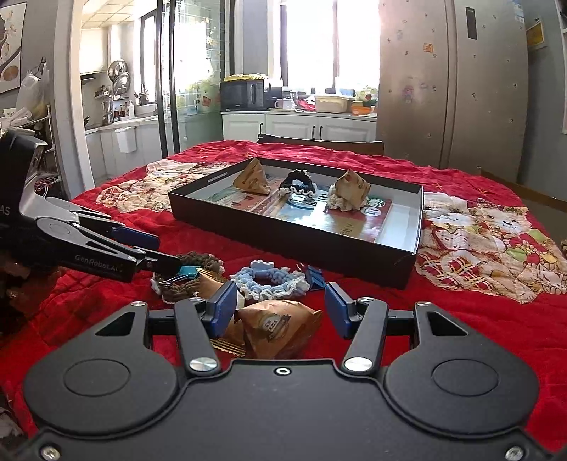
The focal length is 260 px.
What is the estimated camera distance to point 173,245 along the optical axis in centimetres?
30.1

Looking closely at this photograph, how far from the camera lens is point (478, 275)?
9.11 inches

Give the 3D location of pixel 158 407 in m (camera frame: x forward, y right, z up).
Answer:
(0.038, -0.024, -0.036)

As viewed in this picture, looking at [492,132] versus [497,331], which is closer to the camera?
[497,331]

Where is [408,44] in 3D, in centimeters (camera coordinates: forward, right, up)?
(105.7, 67.6, 96.1)

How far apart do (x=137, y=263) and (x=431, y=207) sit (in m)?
0.415

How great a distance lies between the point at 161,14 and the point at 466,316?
2319 millimetres

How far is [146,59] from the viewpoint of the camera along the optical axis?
9.395 feet

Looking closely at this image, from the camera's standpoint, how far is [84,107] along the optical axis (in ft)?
9.309

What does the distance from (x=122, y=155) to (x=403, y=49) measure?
10.458 feet

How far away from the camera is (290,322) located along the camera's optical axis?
125 millimetres

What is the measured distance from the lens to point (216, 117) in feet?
7.399

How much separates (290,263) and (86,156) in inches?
60.97

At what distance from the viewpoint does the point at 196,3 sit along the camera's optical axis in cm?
165.4

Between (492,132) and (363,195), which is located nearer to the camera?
(363,195)

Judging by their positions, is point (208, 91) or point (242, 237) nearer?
point (242, 237)

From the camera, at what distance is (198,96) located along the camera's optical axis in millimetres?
2018

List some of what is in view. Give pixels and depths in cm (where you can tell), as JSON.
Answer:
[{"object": "light blue scrunchie", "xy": [270, 281]}, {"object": "black tray", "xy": [284, 244], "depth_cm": 27.4}, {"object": "blue clip", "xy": [315, 276], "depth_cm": 24.1}, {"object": "brown scrunchie", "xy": [193, 260], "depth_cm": 24.6}]
